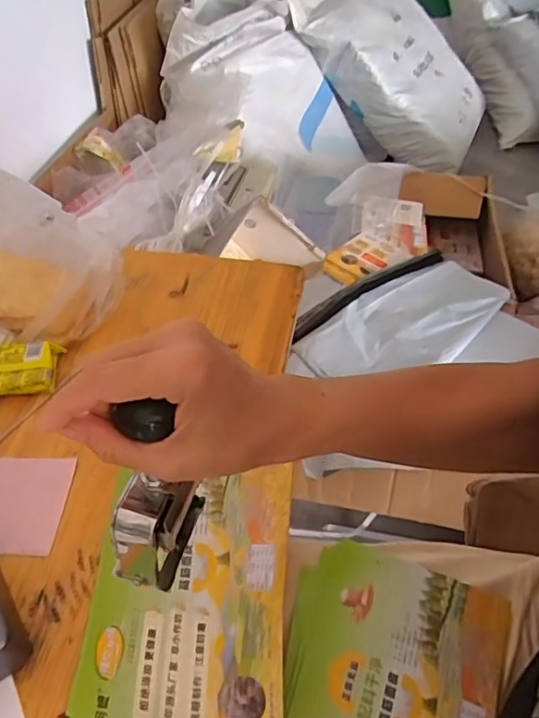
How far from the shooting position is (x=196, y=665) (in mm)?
402

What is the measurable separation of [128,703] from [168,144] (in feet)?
3.961

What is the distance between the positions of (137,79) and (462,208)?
961 mm

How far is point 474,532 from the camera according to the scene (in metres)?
0.545

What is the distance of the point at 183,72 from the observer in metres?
1.474

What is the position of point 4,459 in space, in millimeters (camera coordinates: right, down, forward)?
(-252, 95, 532)

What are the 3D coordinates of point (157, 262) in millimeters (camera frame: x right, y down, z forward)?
(-143, -123, 711)

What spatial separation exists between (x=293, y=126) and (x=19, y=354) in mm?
1161

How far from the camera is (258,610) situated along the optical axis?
0.424 m

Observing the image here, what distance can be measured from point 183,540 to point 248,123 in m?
1.276

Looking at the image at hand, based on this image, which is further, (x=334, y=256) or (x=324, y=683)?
(x=334, y=256)

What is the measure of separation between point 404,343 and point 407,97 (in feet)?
2.988

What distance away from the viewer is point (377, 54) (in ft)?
4.756

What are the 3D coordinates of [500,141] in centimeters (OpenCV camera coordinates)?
(68.9, -65.0, 168.2)

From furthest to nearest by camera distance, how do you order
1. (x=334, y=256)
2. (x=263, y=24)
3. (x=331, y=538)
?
(x=263, y=24) > (x=334, y=256) > (x=331, y=538)

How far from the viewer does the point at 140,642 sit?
1.320ft

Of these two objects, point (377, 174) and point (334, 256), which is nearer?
point (334, 256)

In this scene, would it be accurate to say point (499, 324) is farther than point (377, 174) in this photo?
No

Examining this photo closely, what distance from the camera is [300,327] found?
3.239 feet

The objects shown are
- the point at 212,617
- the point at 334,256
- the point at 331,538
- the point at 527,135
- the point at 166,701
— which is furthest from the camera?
the point at 527,135

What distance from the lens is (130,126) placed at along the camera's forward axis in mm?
1417

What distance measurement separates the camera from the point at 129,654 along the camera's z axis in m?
0.395

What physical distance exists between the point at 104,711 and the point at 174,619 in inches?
2.87
